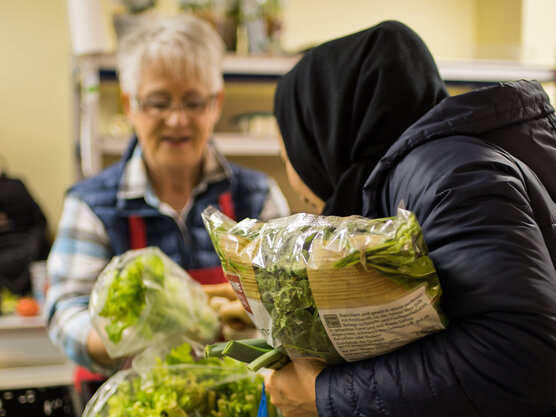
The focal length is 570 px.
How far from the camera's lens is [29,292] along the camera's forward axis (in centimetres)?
277

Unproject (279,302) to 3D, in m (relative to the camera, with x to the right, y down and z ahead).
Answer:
(0.00, 0.11, 0.67)

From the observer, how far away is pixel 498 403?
0.61 m

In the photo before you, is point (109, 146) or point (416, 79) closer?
point (416, 79)

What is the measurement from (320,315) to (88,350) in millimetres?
838

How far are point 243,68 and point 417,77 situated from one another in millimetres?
1886

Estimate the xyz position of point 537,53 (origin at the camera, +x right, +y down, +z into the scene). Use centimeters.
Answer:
(155, -93, 352)

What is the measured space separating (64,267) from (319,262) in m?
1.04

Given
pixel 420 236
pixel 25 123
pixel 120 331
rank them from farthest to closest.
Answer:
pixel 25 123 > pixel 120 331 > pixel 420 236

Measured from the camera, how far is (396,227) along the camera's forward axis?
62cm

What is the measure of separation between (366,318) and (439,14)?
341cm

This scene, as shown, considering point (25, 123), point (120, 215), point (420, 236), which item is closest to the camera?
point (420, 236)

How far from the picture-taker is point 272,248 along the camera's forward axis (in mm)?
663

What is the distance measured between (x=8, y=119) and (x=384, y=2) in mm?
2295

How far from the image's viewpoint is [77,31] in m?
2.33

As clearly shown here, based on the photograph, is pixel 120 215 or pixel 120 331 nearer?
pixel 120 331

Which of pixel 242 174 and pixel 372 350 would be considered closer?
pixel 372 350

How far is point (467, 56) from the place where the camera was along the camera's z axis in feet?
11.6

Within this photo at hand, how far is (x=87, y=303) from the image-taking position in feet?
4.71

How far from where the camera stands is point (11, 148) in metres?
3.05

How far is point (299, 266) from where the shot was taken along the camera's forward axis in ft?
2.08

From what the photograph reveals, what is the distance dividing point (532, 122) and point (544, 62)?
3.17 meters

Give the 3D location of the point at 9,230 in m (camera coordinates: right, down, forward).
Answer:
(-1.32, 0.11, 2.75)
